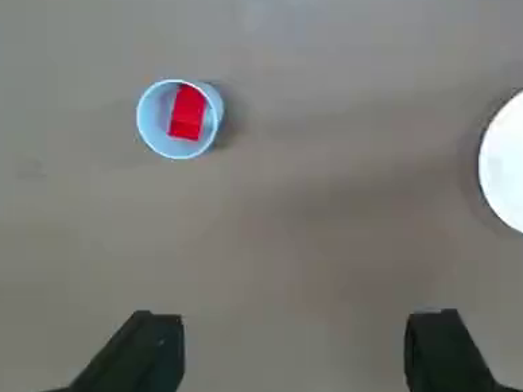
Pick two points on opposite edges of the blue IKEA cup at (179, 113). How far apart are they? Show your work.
Physical size ≈ 8.1 cm
Edge pixels: (179, 80), (179, 159)
Size in pixels = 159 - 80 = 79 px
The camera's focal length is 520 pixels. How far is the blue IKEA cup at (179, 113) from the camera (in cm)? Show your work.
Depth = focal length · physical size / size in pixels = 520 · 8.1 / 79 = 53.3 cm
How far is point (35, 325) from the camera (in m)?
0.647
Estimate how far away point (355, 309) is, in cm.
63.9
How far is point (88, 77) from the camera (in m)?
0.570
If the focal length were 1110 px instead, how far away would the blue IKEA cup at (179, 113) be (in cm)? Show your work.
Depth = focal length · physical size / size in pixels = 1110 · 8.1 / 79 = 113.8 cm
